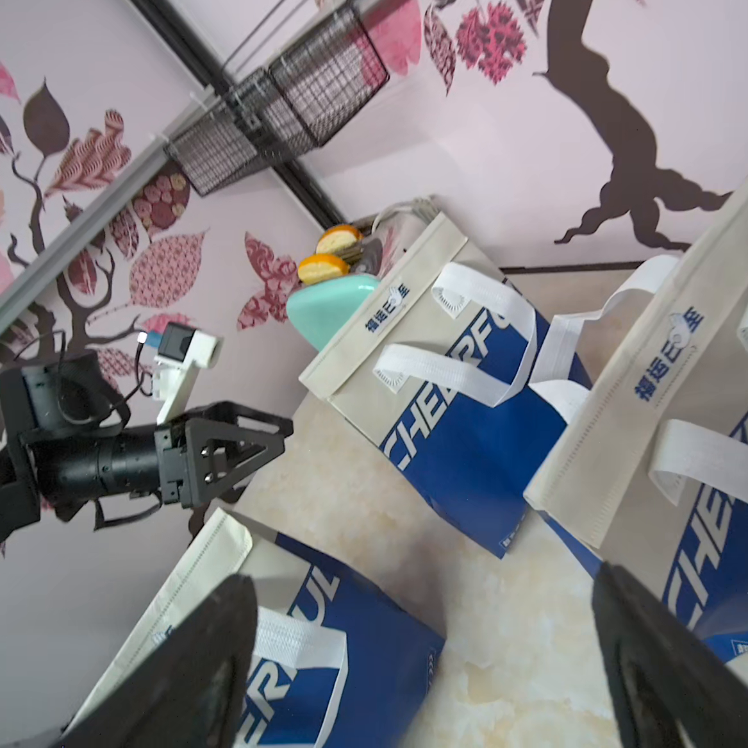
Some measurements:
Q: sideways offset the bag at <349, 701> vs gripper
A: 5.7cm left.
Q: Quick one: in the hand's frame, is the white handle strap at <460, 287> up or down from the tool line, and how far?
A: 3.4cm down.
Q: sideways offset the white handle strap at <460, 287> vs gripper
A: 3.0cm right.
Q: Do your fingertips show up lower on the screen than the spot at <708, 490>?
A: Yes.
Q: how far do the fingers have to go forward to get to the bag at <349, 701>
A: 12.2cm.
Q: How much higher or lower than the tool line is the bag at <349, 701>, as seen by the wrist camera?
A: 28.9cm down.
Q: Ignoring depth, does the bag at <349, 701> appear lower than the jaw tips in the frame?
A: Yes.
